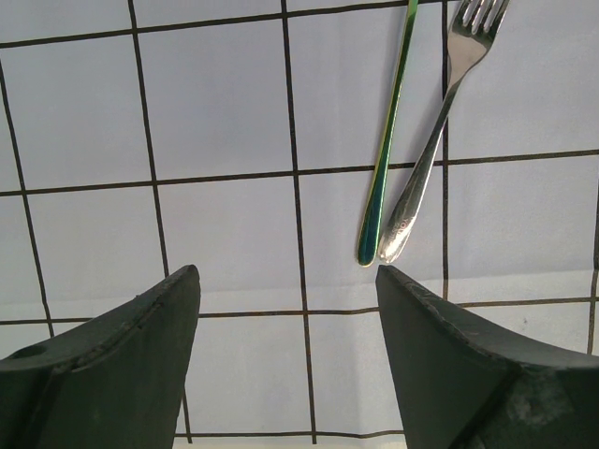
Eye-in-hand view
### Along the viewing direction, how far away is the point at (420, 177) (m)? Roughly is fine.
Approximately 0.22 m.

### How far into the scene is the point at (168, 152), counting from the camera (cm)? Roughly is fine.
23 cm.

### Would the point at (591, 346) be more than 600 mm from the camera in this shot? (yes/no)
No.

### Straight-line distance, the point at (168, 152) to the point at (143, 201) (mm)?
Roughly 33 mm in a straight line.

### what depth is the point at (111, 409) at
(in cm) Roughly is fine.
8 cm, roughly.

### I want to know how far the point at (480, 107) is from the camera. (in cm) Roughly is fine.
I'd say 21 cm.

